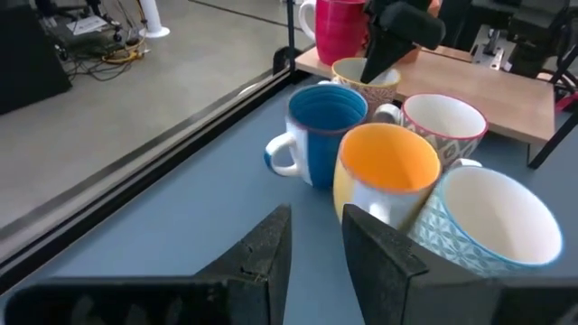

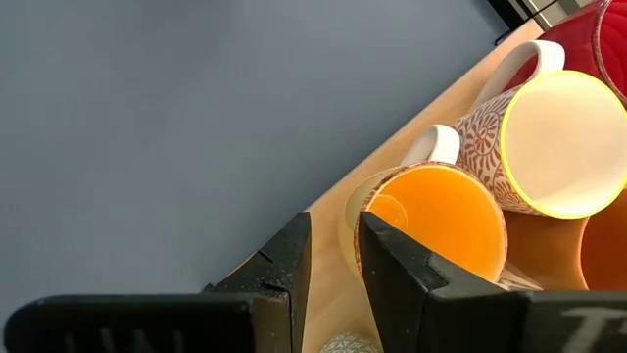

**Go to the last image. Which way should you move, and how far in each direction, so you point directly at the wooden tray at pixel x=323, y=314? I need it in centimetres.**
left by 0.2 cm, down by 15.2 cm

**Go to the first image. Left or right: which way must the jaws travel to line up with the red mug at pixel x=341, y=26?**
right

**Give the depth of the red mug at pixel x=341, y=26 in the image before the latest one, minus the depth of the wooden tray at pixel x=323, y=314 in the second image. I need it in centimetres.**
18.5 cm

